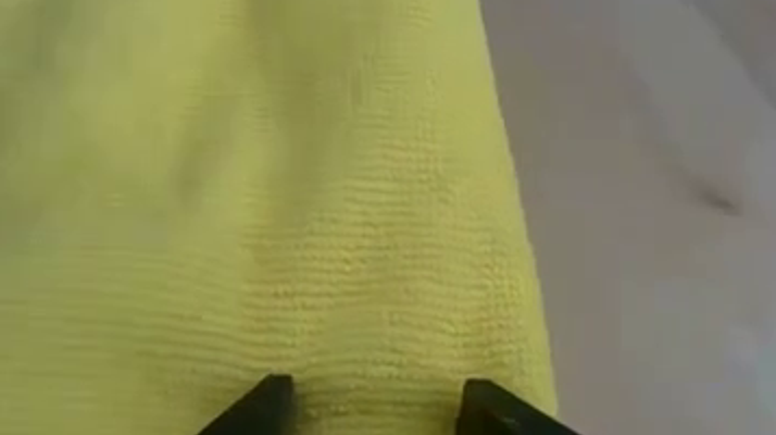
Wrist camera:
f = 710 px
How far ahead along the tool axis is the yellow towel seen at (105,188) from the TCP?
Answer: 2.8 centimetres
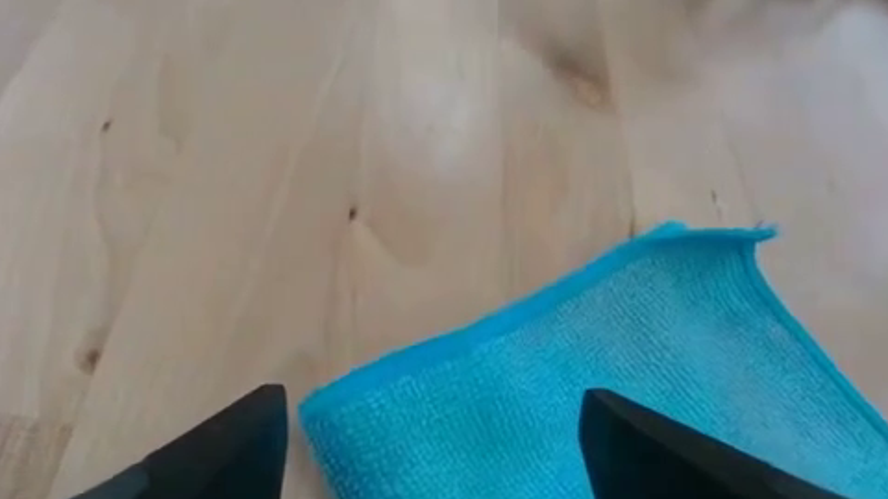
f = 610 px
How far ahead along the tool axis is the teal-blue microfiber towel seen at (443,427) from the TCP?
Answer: 2.4 centimetres
